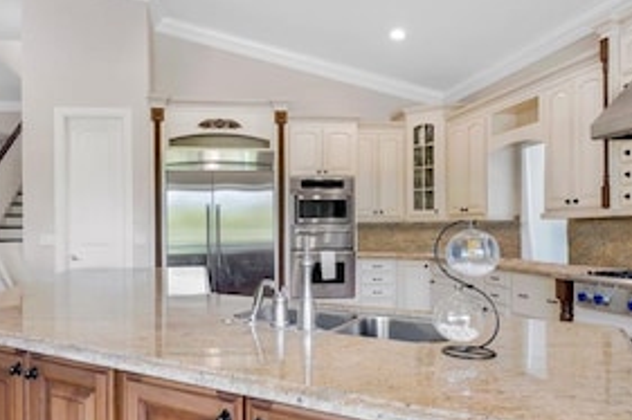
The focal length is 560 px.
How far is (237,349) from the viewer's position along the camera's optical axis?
1239 mm

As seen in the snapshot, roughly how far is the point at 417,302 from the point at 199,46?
3.46 m

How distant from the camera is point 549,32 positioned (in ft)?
14.1

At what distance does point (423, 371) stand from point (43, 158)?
4.56m

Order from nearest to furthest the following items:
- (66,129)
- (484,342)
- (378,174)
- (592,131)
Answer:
(484,342) → (592,131) → (66,129) → (378,174)

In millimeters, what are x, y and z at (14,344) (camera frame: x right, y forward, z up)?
(-778, 1402, -349)

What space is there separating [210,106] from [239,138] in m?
0.41

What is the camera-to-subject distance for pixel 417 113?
5.71m

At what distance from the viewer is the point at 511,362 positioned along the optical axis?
115 cm

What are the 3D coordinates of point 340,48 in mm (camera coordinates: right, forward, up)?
(217, 5490, 1556)

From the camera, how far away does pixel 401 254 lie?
560 centimetres

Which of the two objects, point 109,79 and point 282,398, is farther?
point 109,79

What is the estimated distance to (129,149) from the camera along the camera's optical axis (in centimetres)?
490

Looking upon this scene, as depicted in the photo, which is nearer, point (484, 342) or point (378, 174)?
point (484, 342)

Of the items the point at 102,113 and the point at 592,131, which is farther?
the point at 102,113

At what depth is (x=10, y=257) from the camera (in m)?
3.58

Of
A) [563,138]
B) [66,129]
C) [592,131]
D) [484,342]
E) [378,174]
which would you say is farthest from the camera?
[378,174]

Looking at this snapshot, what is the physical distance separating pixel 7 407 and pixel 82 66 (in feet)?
13.1

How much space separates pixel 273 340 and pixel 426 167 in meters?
4.55

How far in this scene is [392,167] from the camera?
19.1 feet

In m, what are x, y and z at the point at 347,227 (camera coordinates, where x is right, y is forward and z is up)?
(0.29, 5.62, -0.19)

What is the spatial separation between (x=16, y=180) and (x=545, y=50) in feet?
19.4

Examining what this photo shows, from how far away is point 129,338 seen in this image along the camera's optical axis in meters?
1.35
